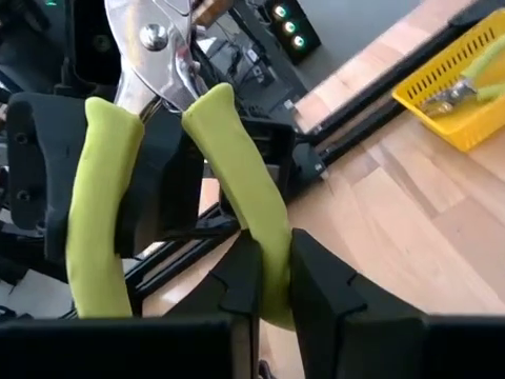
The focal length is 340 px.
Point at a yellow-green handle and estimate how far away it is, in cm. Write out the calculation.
Location: (247, 205)
Endpoints: (205, 94), (288, 299)
Size in the image = √((288 − 205)² + (299 − 94)²) = 221 px
Actual size ≈ 6.4 cm
Distance from the camera = focal length × actual size ÷ size in the image = 340 × 6.4 ÷ 221 = 9.8 cm
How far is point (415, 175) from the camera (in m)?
0.42
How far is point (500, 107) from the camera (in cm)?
36.3
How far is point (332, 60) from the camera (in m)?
2.29
